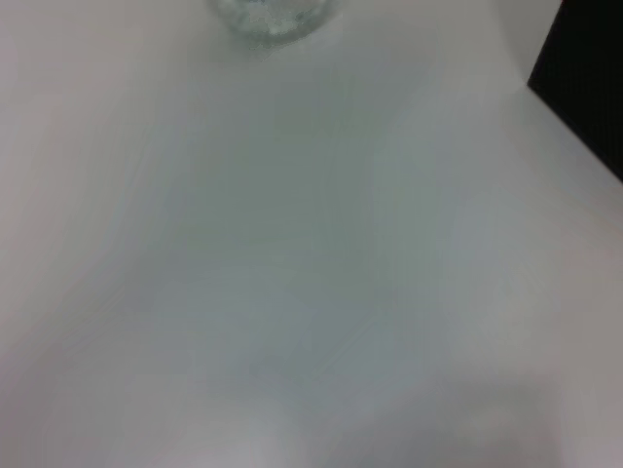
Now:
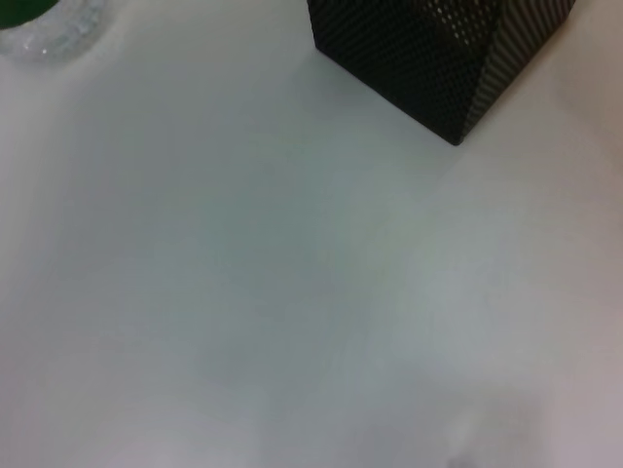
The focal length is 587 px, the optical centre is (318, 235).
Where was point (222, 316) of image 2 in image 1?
[384, 322]
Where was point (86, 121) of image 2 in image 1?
[286, 104]
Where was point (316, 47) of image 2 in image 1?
[528, 84]
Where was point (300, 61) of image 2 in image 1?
[507, 95]
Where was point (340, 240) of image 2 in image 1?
[518, 278]
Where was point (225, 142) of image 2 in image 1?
[417, 155]
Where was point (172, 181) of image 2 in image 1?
[358, 180]
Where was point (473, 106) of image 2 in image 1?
out of view
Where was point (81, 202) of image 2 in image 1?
[267, 179]
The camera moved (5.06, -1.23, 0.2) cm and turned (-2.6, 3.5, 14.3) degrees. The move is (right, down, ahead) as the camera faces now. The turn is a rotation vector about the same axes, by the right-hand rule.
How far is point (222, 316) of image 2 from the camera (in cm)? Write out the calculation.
Match in image 1: (384, 322)
Lens distortion: small
Corrected for the turn = (384, 322) rotated by (2.6, -3.5, -14.3) degrees = (364, 280)
Parallax in x = 364 − 222 = 142 px
Pixels from centre = 364 − 318 = 46 px
Depth = (focal length × move right − pixels from centre × move ahead) / parallax = (587 × 5.06 − 46 × 0.2) / 142 = (2970.22 − 9.2) / 142 = 2961.02 / 142 = 20.9 cm
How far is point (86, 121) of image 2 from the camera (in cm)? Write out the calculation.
Match in image 1: (286, 104)
Lens distortion: small
Corrected for the turn = (286, 104) rotated by (2.6, -3.5, -14.3) degrees = (214, 92)
Parallax in x = 214 − 86 = 128 px
Pixels from centre = 214 − 318 = -104 px
Depth = (focal length × move right − pixels from centre × move ahead) / parallax = (587 × 5.06 − (-104) × 0.2) / 128 = (2970.22 − (-20.8)) / 128 = 2991.02 / 128 = 23.4 cm
